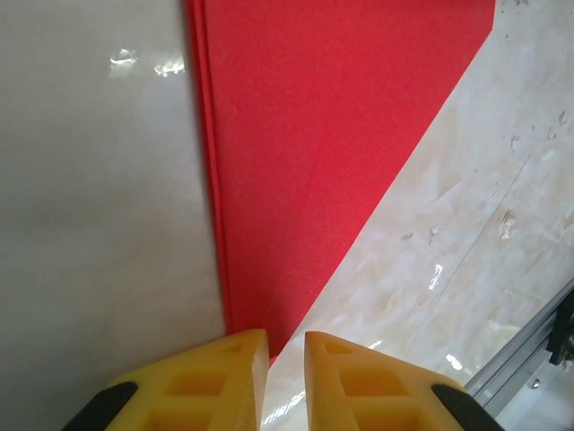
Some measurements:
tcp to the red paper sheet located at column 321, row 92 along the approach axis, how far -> Approx. 15 mm.
